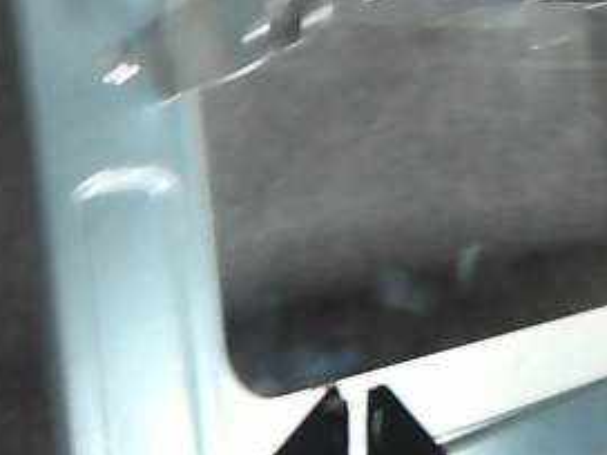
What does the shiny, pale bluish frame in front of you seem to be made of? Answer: Shiny metal or plastic
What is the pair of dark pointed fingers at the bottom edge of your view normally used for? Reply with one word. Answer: Gripping
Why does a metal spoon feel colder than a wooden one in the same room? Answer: Metal conducts heat away from your hand faster than wood does.
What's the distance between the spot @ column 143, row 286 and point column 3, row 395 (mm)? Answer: roughly 47 mm
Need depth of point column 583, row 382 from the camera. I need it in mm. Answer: It's about 265 mm away.
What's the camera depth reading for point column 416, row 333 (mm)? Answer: I'd say 281 mm.
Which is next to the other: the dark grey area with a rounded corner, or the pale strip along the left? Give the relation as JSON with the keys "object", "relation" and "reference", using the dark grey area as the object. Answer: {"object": "dark grey area", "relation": "right of", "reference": "pale strip"}
